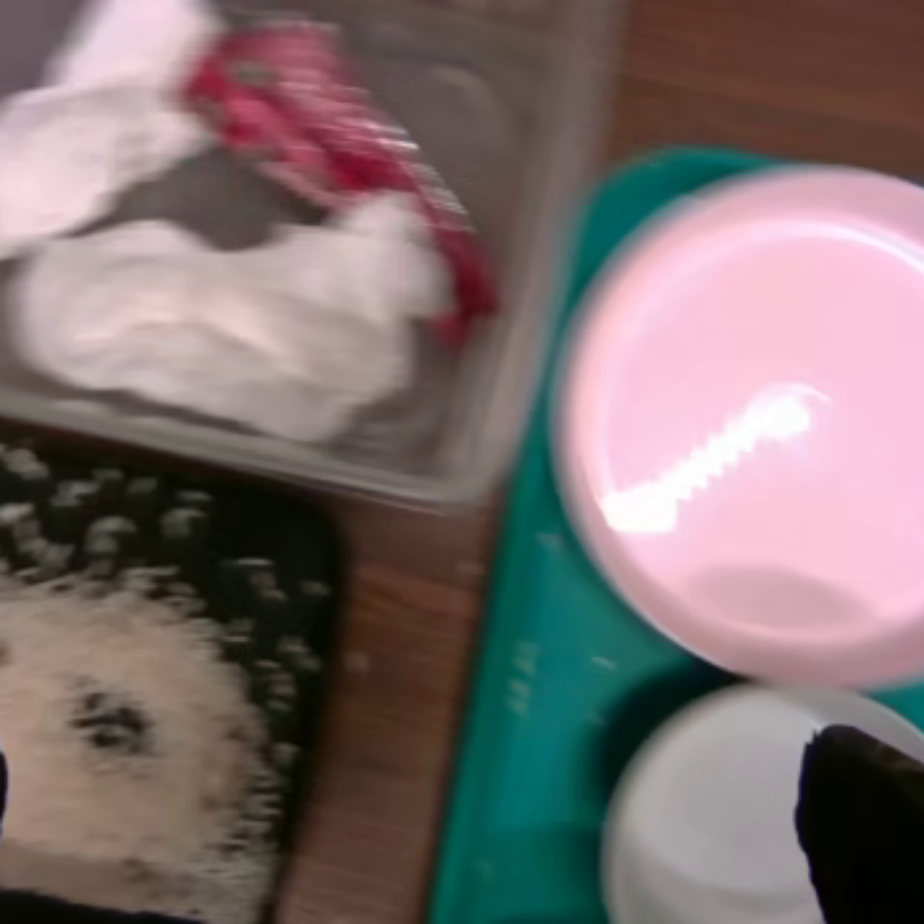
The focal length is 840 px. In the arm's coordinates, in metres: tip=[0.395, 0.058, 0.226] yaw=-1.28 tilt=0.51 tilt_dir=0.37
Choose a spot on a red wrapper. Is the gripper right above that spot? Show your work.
Red wrapper: at (327, 116)
Spot straight below the gripper: (428, 580)
Error right in the image: about -0.037 m
Error up in the image: about 0.167 m
Image right, in the arm's axes = (cos(yaw), sin(yaw)) = (cos(-1.28), sin(-1.28)) = (0.287, -0.958)
Image up, in the arm's axes = (-sin(yaw), cos(yaw)) = (0.958, 0.287)
Move = error right * image right + error up * image up = -0.037 * (0.287, -0.958) + 0.167 * (0.958, 0.287) = (0.149, 0.083) m
Goal = tip + move = (0.395, 0.058) + (0.149, 0.083) = (0.544, 0.141) m
Distance to move = sqrt(0.149^2 + 0.083^2) = 0.171 m
Lined up (within 0.02 m)? 0.171 >= 0.02, so no
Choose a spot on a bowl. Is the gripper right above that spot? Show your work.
Bowl: at (727, 809)
Spot straight below the gripper: (428, 580)
Error right in the image: about 0.114 m
Error up in the image: about -0.084 m
Image right, in the arm's axes = (cos(yaw), sin(yaw)) = (cos(-1.28), sin(-1.28)) = (0.287, -0.958)
Image up, in the arm's axes = (-sin(yaw), cos(yaw)) = (0.958, 0.287)
Move = error right * image right + error up * image up = 0.114 * (0.287, -0.958) + (-0.084) * (0.958, 0.287) = (-0.048, -0.133) m
Goal = tip + move = (0.395, 0.058) + (-0.048, -0.133) = (0.347, -0.075) m
Distance to move = sqrt((-0.048)^2 + (-0.133)^2) = 0.141 m
Lined up (within 0.02 m)? 0.141 >= 0.02, so no
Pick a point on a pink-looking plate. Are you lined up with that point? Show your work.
Pink-looking plate: at (825, 422)
Spot straight below the gripper: (428, 580)
Error right in the image: about 0.150 m
Error up in the image: about 0.063 m
Image right, in the arm's axes = (cos(yaw), sin(yaw)) = (cos(-1.28), sin(-1.28)) = (0.287, -0.958)
Image up, in the arm's axes = (-sin(yaw), cos(yaw)) = (0.958, 0.287)
Move = error right * image right + error up * image up = 0.150 * (0.287, -0.958) + 0.063 * (0.958, 0.287) = (0.103, -0.126) m
Goal = tip + move = (0.395, 0.058) + (0.103, -0.126) = (0.498, -0.068) m
Distance to move = sqrt(0.103^2 + (-0.126)^2) = 0.163 m
Lined up (within 0.02 m)? 0.163 >= 0.02, so no
